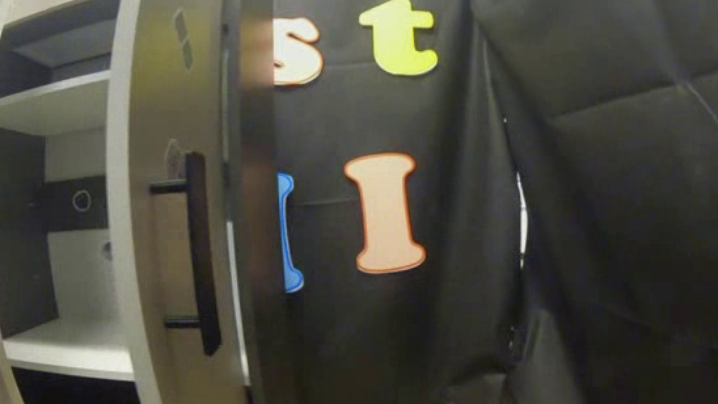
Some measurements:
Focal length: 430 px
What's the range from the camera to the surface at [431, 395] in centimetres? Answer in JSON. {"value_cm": 104.7}
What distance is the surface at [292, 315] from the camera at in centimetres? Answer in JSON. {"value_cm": 103.4}
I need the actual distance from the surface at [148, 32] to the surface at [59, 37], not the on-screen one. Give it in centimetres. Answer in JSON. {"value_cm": 55.5}
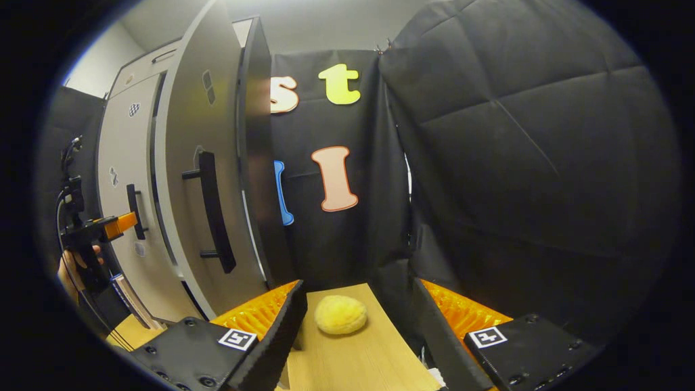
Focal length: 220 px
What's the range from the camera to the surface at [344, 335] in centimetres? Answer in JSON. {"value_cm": 58.8}
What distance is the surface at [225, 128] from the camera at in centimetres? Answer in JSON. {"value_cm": 32.6}
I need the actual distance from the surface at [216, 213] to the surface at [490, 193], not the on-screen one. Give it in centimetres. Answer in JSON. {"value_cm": 59.6}
